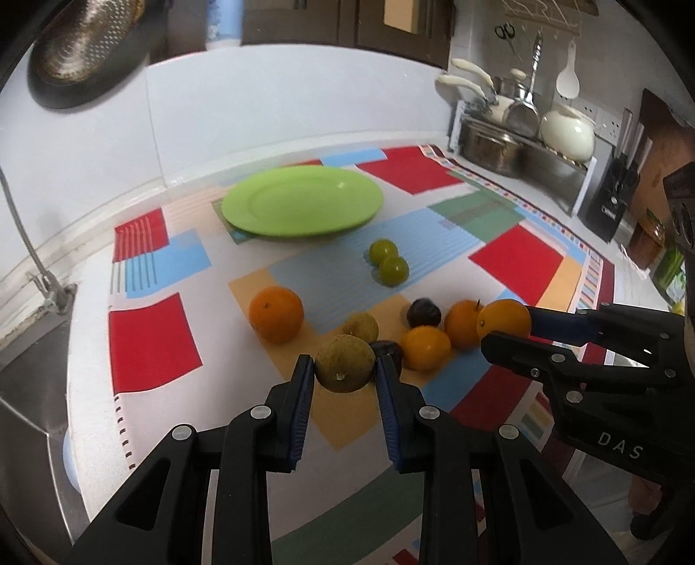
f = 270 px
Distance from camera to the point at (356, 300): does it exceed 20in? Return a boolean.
false
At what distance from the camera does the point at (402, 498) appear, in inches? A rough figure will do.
Roughly 5in.
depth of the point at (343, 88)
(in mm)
Its depth is about 391mm.
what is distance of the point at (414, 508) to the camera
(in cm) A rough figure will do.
It's about 12cm away.
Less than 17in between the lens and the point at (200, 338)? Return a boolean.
true
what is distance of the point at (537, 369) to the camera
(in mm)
Looks like 93mm.
